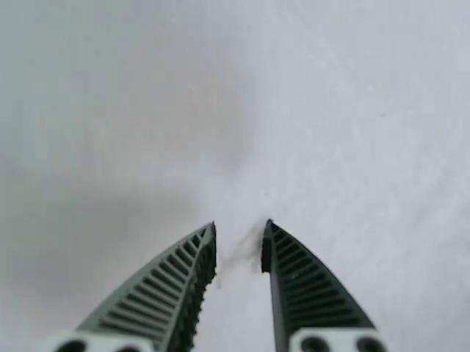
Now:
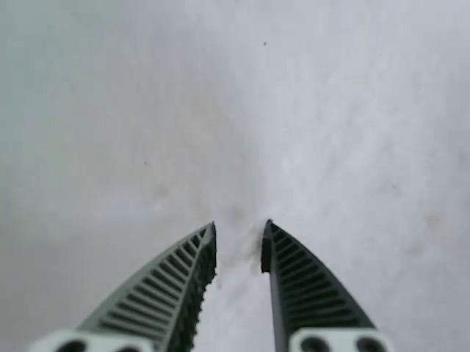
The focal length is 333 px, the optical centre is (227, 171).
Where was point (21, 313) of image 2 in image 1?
hidden
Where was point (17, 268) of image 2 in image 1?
[130, 265]
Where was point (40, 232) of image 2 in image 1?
[158, 238]
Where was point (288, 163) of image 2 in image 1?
[377, 211]
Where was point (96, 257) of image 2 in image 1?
hidden
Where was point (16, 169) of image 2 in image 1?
[151, 183]
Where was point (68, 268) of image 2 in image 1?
hidden
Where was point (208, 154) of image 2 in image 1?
[311, 194]
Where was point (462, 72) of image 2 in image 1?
out of view
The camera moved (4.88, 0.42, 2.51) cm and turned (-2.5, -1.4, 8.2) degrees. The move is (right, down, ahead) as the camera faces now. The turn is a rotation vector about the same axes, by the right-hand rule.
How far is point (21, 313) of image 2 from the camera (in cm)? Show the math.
Same point in image 1: hidden, so can't triangulate
Depth ≈ 13.8 cm
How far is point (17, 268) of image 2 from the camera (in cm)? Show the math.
Same point in image 1: (130, 265)
Lens distortion: small
Corrected for the turn = (130, 265) rotated by (2.5, 1.4, -8.2) degrees = (153, 261)
Parallax in x = 153 - 17 = 136 px
Pixels from centre = 153 - 227 = -74 px
Depth = (focal length × move right - pixels from centre × move ahead) / parallax = (333 × 4.88 - (-74) × 2.51) / 136 = (1625.04 - (-185.74)) / 136 = 1810.78 / 136 = 13.3 cm
